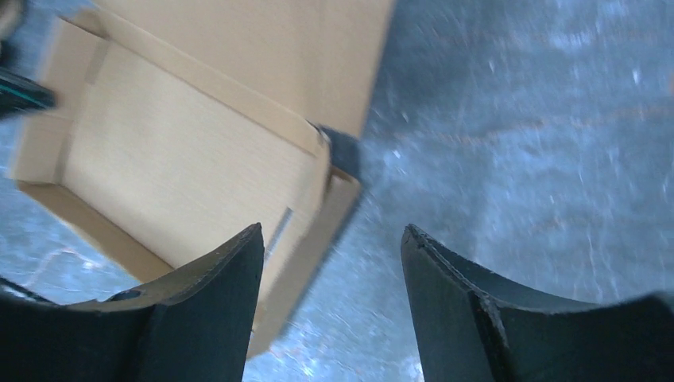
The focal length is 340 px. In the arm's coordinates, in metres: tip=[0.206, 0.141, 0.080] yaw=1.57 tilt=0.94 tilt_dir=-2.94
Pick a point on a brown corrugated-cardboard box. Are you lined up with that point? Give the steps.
Brown corrugated-cardboard box: at (176, 153)
Spot straight below the gripper: (364, 221)
Offset right in the image ≈ -0.142 m
Offset up in the image ≈ 0.050 m
Image right, in the arm's axes = (cos(yaw), sin(yaw)) = (cos(1.57), sin(1.57)) = (0.001, 1.000)
Image up, in the arm's axes = (-sin(yaw), cos(yaw)) = (-1.000, 0.001)
Move = offset right × image right + offset up × image up = -0.142 × (0.001, 1.000) + 0.050 × (-1.000, 0.001) = (-0.050, -0.142) m
Goal = tip + move = (0.206, 0.141) + (-0.050, -0.142) = (0.156, -0.001) m
Length of the move = √((-0.050)² + (-0.142)²) = 0.151 m
Lined up (within 0.02 m)? 0.151 ≥ 0.02, so no
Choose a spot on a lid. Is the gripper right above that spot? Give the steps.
Lid: at (291, 71)
Spot straight below the gripper: (364, 221)
Offset right in the image ≈ -0.029 m
Offset up in the image ≈ 0.082 m
Image right, in the arm's axes = (cos(yaw), sin(yaw)) = (cos(1.57), sin(1.57)) = (0.001, 1.000)
Image up, in the arm's axes = (-sin(yaw), cos(yaw)) = (-1.000, 0.001)
Move = offset right × image right + offset up × image up = -0.029 × (0.001, 1.000) + 0.082 × (-1.000, 0.001) = (-0.082, -0.029) m
Goal = tip + move = (0.206, 0.141) + (-0.082, -0.029) = (0.124, 0.112) m
Length of the move = √((-0.082)² + (-0.029)²) = 0.087 m
Lined up (within 0.02 m)? 0.087 ≥ 0.02, so no
